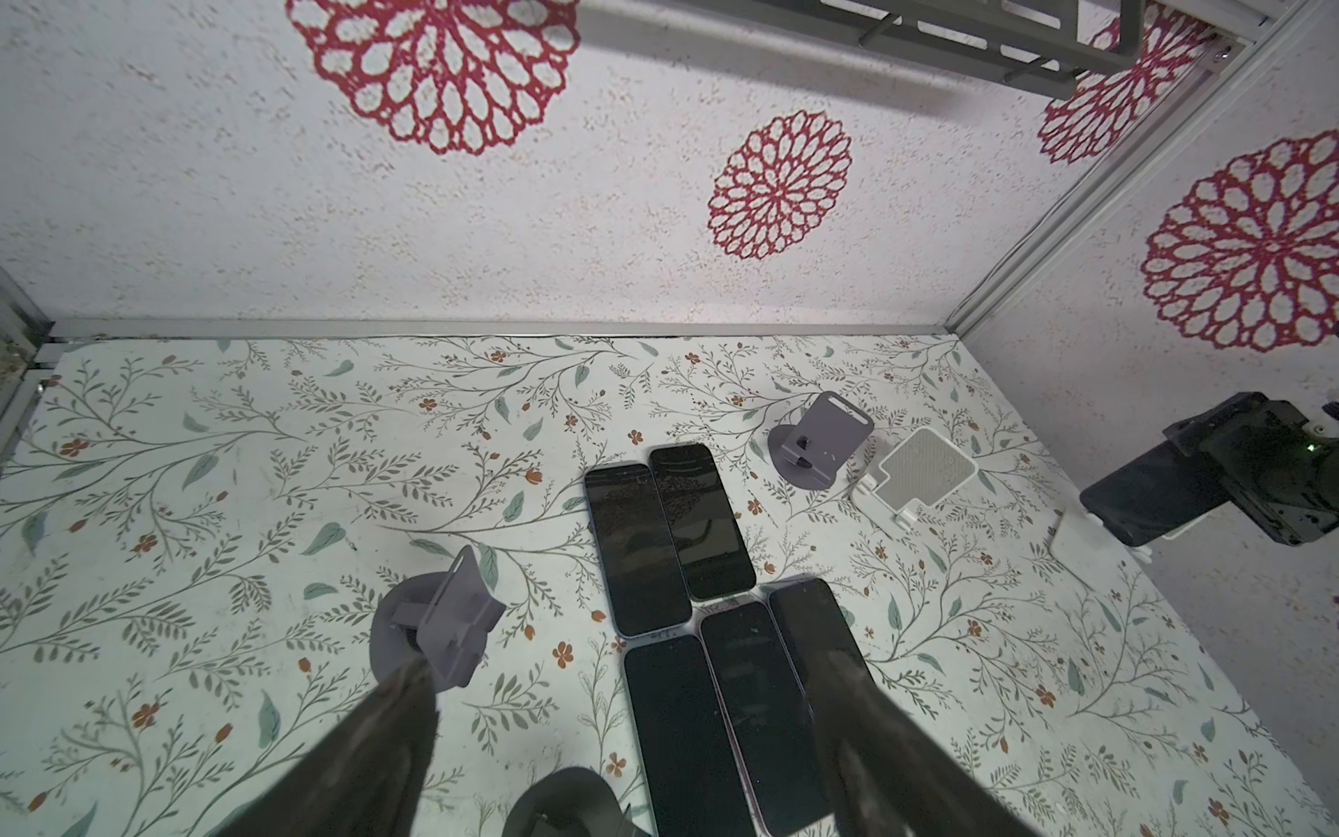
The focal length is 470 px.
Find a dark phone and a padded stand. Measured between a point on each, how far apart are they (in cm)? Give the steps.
Dark phone: at (699, 806), depth: about 32.9 cm
Padded stand: at (434, 617), depth: about 27.0 cm
Difference in the image plane: about 22.0 cm
Depth difference = 32.9 - 27.0 = 5.9 cm
Distance = sqrt(difference in the image plane^2 + depth difference^2) = sqrt(22.0^2 + 5.9^2) = 22.8 cm
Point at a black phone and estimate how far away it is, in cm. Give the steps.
Position in the image: (713, 556)
Edge pixels: (677, 446), (726, 594)
Span in pixels = sqrt((726 - 677)^2 + (594 - 446)^2) = 156 px
Real span: about 14.5 cm
Distance from the camera = focal length * real span / span in pixels = 470 * 14.5 / 156 = 43.7 cm
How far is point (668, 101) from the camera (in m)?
0.44
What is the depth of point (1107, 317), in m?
0.64
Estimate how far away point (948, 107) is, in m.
0.51
